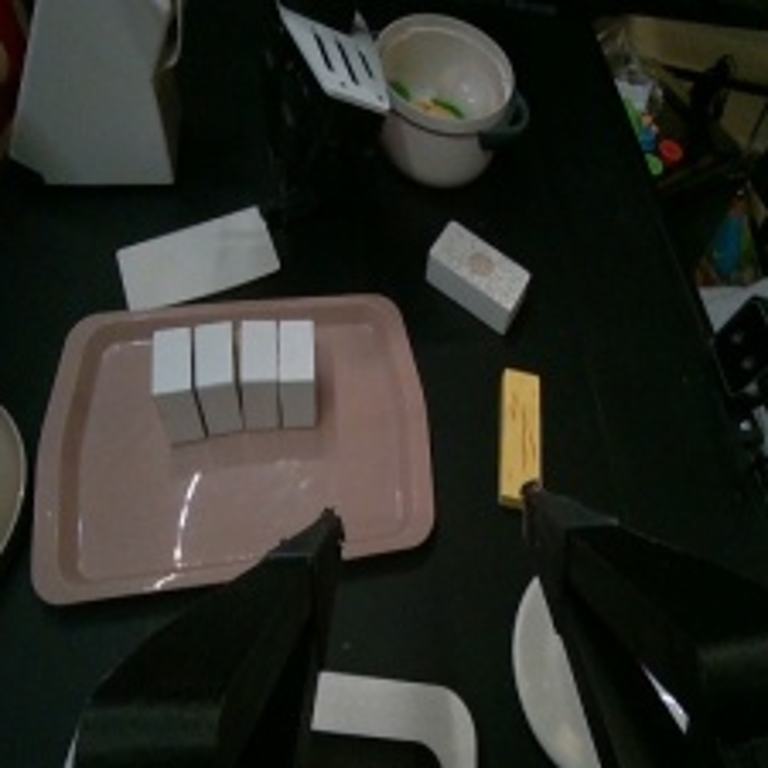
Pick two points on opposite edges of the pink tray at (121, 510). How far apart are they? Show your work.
True size ≈ 22.8 cm
Edge pixels: (40, 463), (424, 425)
Size in the image = √((424 - 40)² + (463 - 425)²) = 386 px
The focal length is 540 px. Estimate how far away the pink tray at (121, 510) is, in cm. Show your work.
Depth = focal length · true size / size in the image = 540 · 22.8 / 386 = 31.9 cm
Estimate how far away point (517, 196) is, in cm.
47.3
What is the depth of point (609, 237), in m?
0.470
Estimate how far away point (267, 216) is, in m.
0.414
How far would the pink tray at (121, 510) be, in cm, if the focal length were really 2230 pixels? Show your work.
Depth = focal length · true size / size in the image = 2230 · 22.8 / 386 = 131.7 cm
